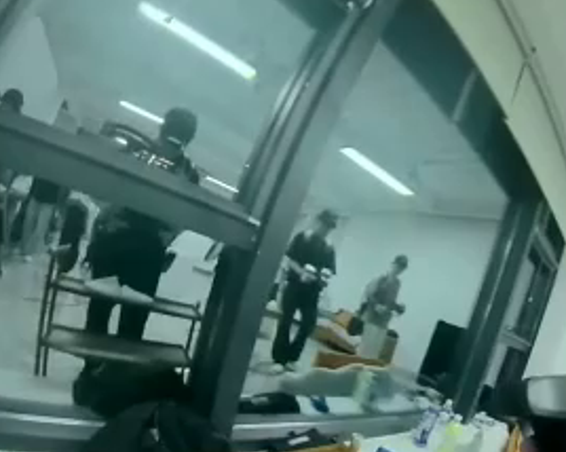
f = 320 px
What is the distance between the spot at pixel (273,55) and the spot at pixel (482,248), measured point to point? [m] Use a full sentence.
The direct distance between the spot at pixel (273,55) and the spot at pixel (482,248) works out to 1.76 meters.
How far is it from the spot at pixel (438,66) over to the spot at pixel (174,193)? [m] Use a full sentence.
Taking depth into account, the spot at pixel (438,66) and the spot at pixel (174,193) are 1.31 meters apart.
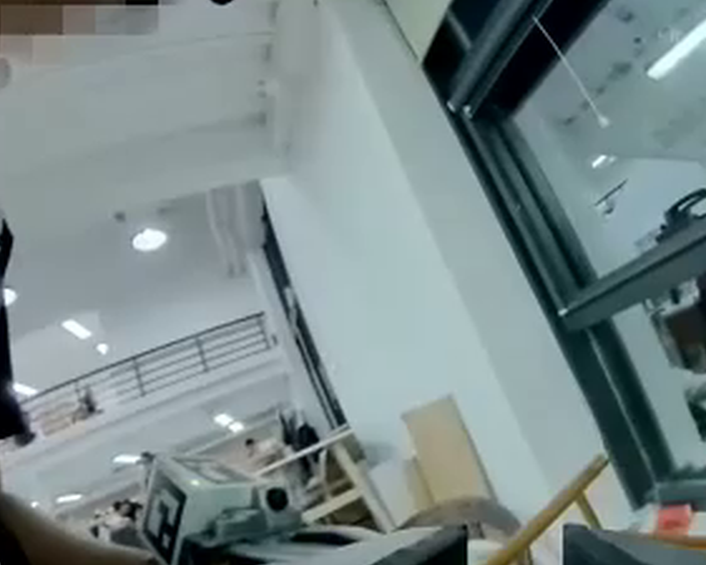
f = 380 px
What is the distance between the spot at pixel (368,420) and the spot at pixel (448,71), measured point to point? [m] Use a full sentence.
The direct distance between the spot at pixel (368,420) and the spot at pixel (448,71) works out to 1.95 meters.
How far is it from the spot at pixel (154,312) over to the spot at pixel (536,287)? [m] Use a full sentence.
Taking depth into account, the spot at pixel (154,312) and the spot at pixel (536,287) are 6.77 meters apart.
